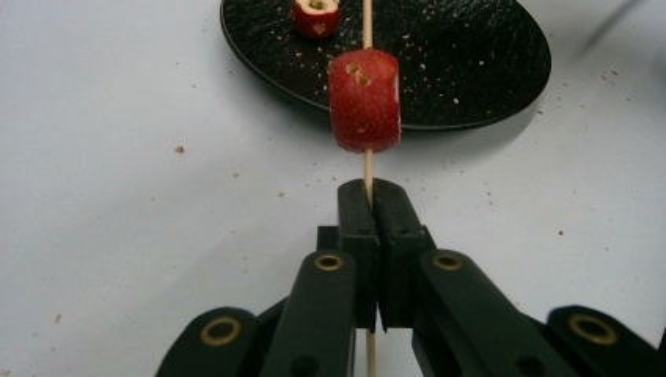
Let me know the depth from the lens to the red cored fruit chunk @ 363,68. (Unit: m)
0.079 meters
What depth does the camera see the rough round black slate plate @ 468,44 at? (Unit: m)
0.229 meters
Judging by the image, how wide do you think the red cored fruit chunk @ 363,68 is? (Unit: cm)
1.6 centimeters
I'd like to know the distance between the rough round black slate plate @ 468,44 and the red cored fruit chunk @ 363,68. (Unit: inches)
7.3 inches
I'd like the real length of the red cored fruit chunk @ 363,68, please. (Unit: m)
0.023 meters
